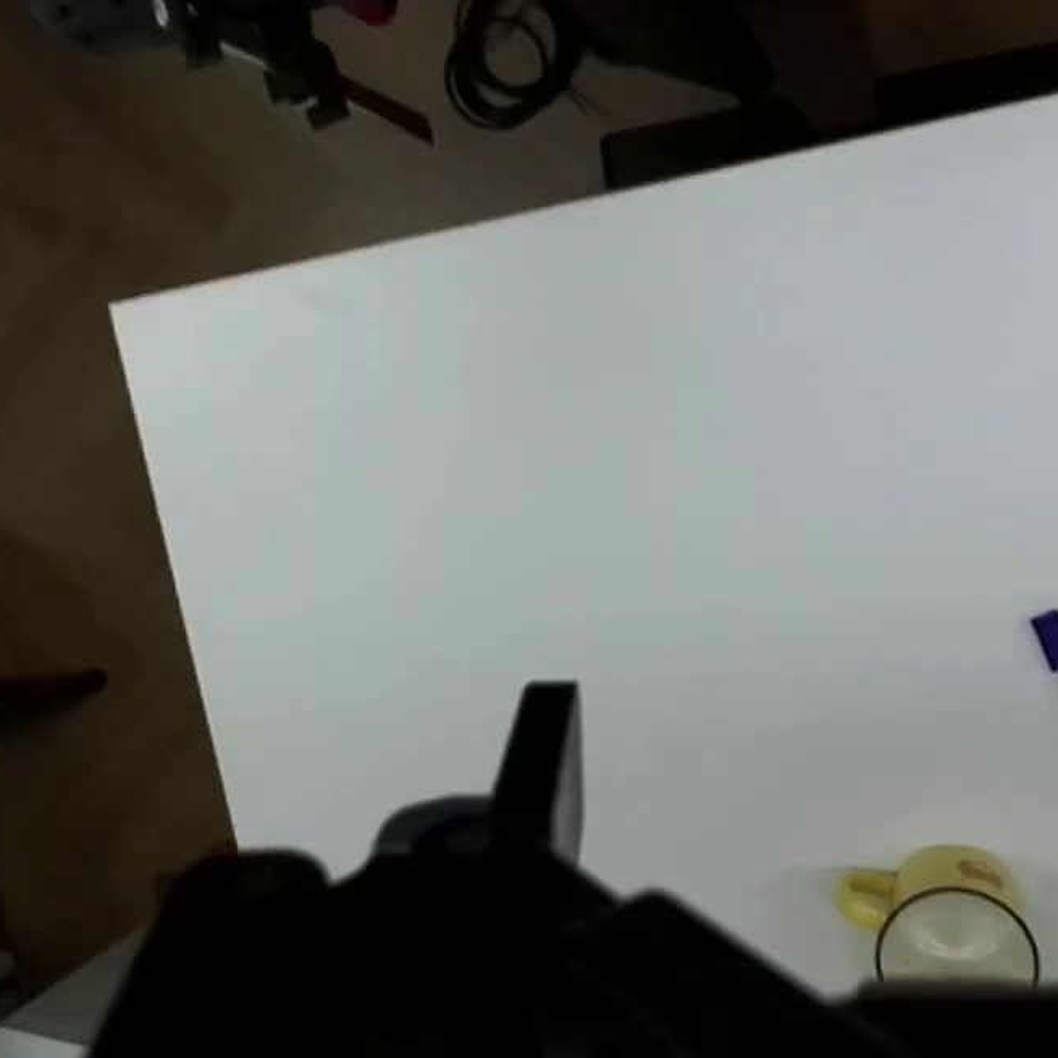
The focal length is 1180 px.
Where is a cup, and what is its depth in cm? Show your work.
Position in the image: (961, 873)
Endpoints: (840, 911), (1022, 914)
Size in the image = √((1022 - 840)² + (914 - 911)²) = 182 px
Physical size ≈ 11.2 cm
Distance = focal length × physical size / size in the image = 1180 × 11.2 / 182 = 72.6 cm
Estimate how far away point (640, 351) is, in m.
0.772
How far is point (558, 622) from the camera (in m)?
0.819
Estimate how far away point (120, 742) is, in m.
1.907
